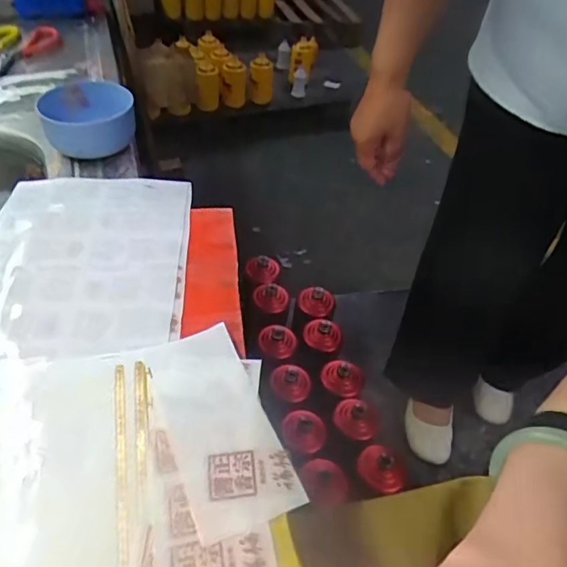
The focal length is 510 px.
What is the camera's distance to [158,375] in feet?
1.29

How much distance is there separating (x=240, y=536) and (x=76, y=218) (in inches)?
14.63

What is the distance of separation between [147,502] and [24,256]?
0.27m

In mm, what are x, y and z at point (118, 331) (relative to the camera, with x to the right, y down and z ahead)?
(-139, 40, 429)

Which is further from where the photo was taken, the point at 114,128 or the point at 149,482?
the point at 114,128

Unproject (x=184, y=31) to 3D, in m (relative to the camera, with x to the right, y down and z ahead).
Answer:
(-0.420, -1.063, 2.154)

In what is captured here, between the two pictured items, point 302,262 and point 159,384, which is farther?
point 302,262

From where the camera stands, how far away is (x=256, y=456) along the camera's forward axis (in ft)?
1.16

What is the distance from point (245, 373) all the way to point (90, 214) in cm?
27.8

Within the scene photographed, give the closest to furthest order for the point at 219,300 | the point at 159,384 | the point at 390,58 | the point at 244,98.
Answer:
the point at 159,384, the point at 219,300, the point at 390,58, the point at 244,98

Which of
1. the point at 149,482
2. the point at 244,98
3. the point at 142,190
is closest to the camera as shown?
the point at 149,482

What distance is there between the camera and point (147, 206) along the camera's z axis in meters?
0.55

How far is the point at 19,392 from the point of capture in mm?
381

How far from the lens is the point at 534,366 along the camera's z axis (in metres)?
1.19

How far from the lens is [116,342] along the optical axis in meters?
0.42

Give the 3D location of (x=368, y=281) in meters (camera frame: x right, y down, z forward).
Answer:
(0.290, -0.007, 1.753)

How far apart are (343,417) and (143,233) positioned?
0.54 meters

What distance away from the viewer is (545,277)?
1.05 metres

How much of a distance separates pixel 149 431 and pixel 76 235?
24.4 centimetres

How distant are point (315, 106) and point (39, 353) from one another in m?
2.47

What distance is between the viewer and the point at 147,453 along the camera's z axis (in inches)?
13.86

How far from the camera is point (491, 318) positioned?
1140mm

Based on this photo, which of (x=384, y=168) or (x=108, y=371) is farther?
(x=384, y=168)
